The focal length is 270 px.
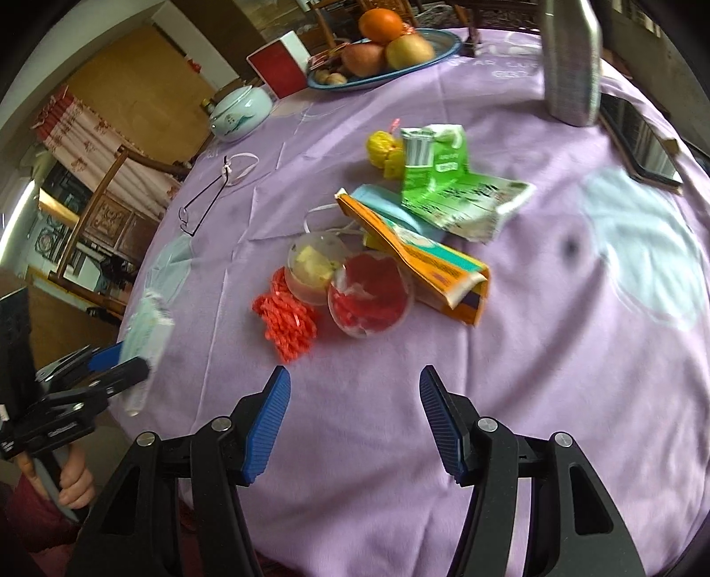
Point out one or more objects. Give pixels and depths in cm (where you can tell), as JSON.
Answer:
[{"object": "green carton", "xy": [444, 178], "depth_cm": 20.0}, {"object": "steel bottle", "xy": [573, 62]}, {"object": "blue face mask", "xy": [391, 209], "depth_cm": 18.6}, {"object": "phone", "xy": [639, 142]}, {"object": "white lidded jar", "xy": [242, 111], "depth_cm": 39.7}, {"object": "orange carton", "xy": [426, 262], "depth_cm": 14.1}]

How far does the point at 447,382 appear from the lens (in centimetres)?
16.0

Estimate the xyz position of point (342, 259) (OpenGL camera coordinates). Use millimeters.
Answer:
(-10, 30, -189)

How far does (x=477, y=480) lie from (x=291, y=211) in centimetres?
28.4

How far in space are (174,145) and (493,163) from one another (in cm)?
226.4

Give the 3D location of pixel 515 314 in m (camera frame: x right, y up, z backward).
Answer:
(0.103, -0.008, -0.157)

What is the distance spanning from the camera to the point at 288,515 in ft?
0.512

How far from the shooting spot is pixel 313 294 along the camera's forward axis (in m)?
0.192

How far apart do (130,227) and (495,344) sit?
109.5 cm

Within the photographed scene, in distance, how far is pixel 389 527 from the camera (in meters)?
0.129

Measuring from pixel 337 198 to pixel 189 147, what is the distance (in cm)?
228.9

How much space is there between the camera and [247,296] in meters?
0.257

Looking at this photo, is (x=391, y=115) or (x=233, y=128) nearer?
(x=391, y=115)

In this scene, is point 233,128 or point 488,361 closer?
point 488,361

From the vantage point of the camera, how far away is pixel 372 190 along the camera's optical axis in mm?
199

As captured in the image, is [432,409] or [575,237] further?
[575,237]

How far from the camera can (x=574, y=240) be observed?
151mm

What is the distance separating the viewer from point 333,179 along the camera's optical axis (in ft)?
0.896
